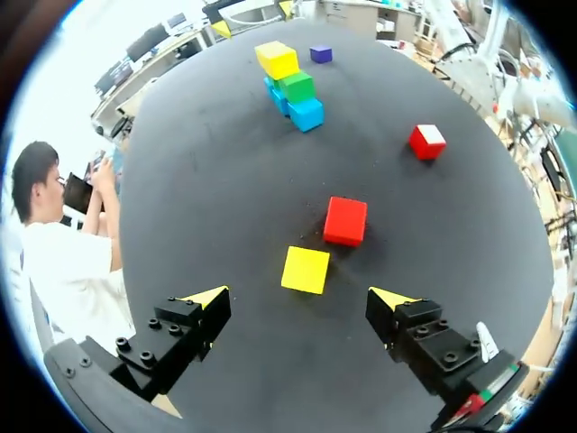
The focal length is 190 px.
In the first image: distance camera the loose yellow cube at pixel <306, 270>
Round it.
I'd estimate 0.13 m.
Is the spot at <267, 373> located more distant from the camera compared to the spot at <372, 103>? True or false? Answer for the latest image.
false
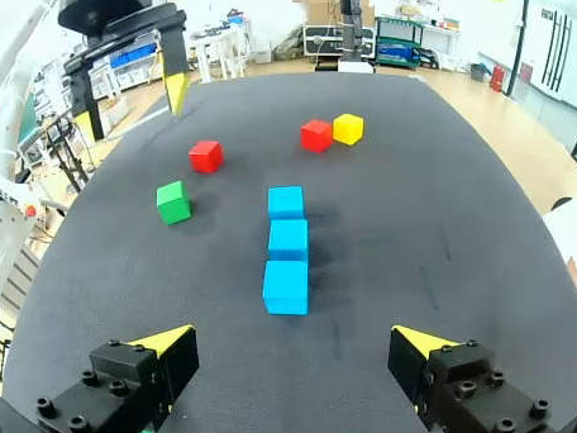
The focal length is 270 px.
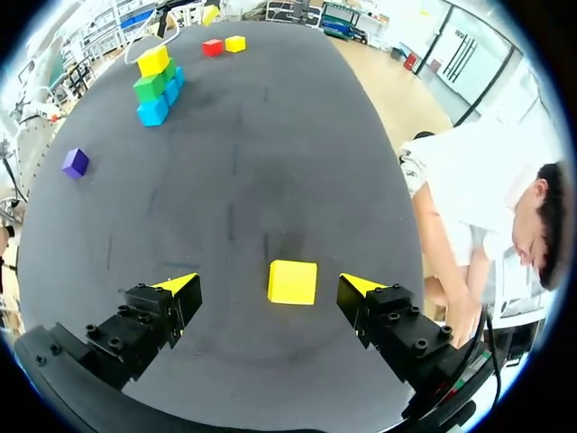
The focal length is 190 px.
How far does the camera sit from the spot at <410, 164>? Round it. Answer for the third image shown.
Maybe 0.54 m.
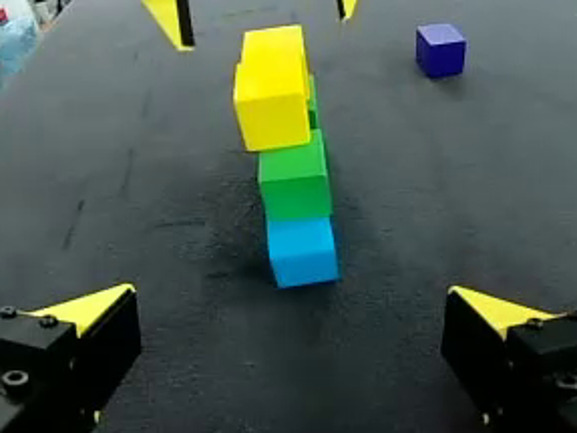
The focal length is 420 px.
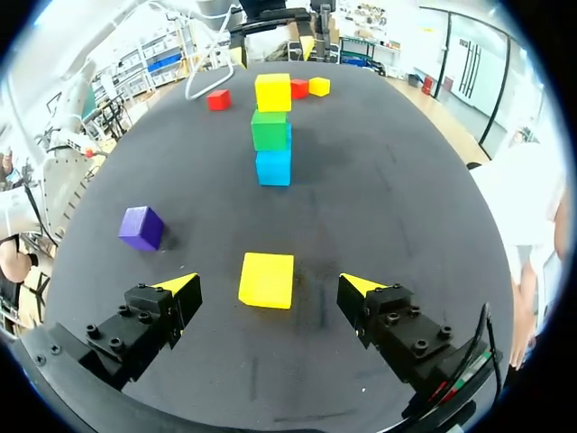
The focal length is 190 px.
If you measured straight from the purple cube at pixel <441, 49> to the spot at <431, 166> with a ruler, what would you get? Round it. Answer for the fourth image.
About 0.10 m, straight-line.
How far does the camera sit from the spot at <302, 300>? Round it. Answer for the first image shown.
0.15 m, roughly.
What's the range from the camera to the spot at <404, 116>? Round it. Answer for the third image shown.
Maybe 1.55 m.
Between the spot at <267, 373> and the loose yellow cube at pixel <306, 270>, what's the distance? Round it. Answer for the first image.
Just about 0.11 m.
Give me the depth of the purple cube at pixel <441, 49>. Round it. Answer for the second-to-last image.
The camera is 0.28 m from the purple cube at pixel <441, 49>.
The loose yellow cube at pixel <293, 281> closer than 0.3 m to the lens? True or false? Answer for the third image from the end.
true
